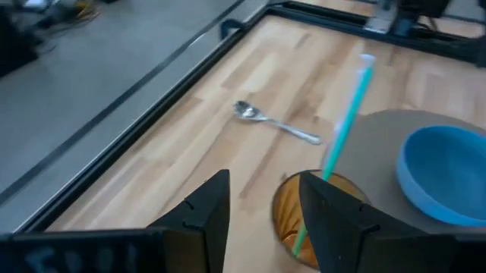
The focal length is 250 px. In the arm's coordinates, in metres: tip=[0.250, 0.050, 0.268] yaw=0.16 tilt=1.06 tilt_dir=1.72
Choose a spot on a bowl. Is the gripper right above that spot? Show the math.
Bowl: at (441, 162)
Going straight down, the gripper lands: below the image
Offset right in the image ≈ 0.305 m
Offset up in the image ≈ 0.168 m
Image right, in the arm's axes = (cos(yaw), sin(yaw)) = (cos(0.16), sin(0.16)) = (0.987, 0.159)
Image up, in the arm's axes = (-sin(yaw), cos(yaw)) = (-0.159, 0.987)
Move = offset right × image right + offset up × image up = 0.305 × (0.987, 0.159) + 0.168 × (-0.159, 0.987) = (0.274, 0.214) m
Target = tip + move = (0.250, 0.050) + (0.274, 0.214) = (0.524, 0.264) m
Distance to move = √(0.274² + 0.214²) = 0.348 m
Lined up (within 0.02 m)? 0.348 ≥ 0.02, so no
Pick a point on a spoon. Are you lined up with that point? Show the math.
Spoon: at (247, 112)
Going straight down, the gripper lands: below the image
Offset right in the image ≈ -0.005 m
Offset up in the image ≈ 0.294 m
Image right, in the arm's axes = (cos(yaw), sin(yaw)) = (cos(0.16), sin(0.16)) = (0.987, 0.159)
Image up, in the arm's axes = (-sin(yaw), cos(yaw)) = (-0.159, 0.987)
Move = offset right × image right + offset up × image up = -0.005 × (0.987, 0.159) + 0.294 × (-0.159, 0.987) = (-0.052, 0.289) m
Target = tip + move = (0.250, 0.050) + (-0.052, 0.289) = (0.198, 0.339) m
Distance to move = √((-0.052)² + 0.289²) = 0.294 m
Lined up (within 0.02 m)? 0.294 ≥ 0.02, so no
